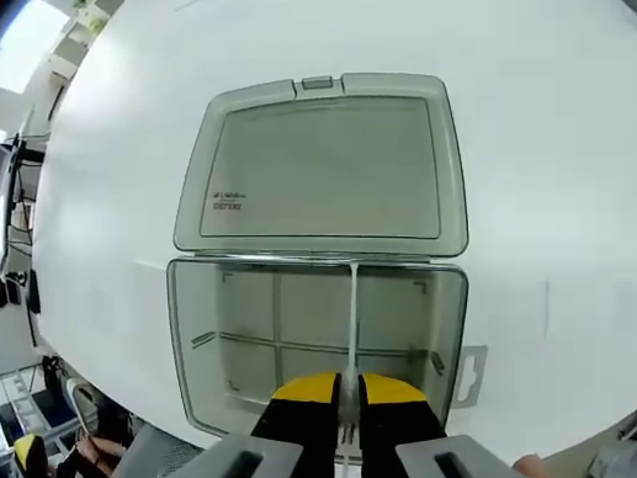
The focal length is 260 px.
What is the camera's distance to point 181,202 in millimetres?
150

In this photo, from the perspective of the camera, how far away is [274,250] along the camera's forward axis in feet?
0.46

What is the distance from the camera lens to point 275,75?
0.18 m

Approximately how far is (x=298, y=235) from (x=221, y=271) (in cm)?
7.3

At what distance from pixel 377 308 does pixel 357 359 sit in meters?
0.04

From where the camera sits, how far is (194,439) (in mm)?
182

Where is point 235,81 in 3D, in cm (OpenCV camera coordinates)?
(-7.6, -14.0, 19.2)

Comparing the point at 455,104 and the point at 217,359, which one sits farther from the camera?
the point at 217,359

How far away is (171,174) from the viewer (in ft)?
0.65

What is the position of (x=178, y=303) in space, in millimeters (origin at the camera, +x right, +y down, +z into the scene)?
(-87, 38, 140)

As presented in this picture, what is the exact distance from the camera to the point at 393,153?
0.14 metres

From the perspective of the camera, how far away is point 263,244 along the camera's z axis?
14.4cm

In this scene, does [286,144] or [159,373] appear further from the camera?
[159,373]

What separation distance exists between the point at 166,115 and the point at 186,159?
7.2 centimetres

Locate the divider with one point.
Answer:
(351,329)

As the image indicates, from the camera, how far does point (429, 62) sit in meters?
0.16

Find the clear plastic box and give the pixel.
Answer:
[202,352]

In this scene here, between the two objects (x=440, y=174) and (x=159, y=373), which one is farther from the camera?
(x=159, y=373)

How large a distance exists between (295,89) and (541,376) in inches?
11.02
